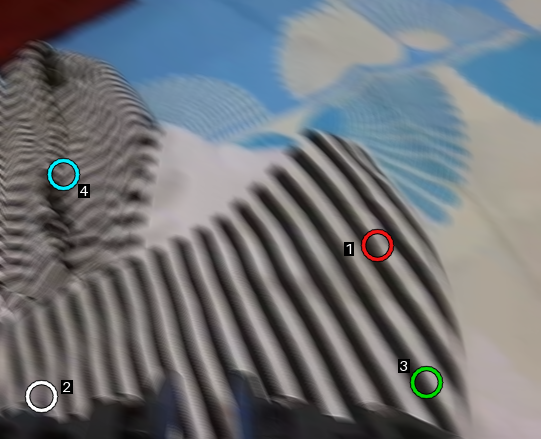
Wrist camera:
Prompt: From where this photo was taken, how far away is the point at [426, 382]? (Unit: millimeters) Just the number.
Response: 187

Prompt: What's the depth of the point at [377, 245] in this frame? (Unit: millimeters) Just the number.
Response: 238

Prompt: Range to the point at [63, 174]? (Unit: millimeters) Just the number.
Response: 337

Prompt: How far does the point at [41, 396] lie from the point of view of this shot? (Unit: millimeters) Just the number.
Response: 213

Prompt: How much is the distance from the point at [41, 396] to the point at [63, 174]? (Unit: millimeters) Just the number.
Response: 197

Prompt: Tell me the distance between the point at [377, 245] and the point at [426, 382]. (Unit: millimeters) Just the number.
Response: 82

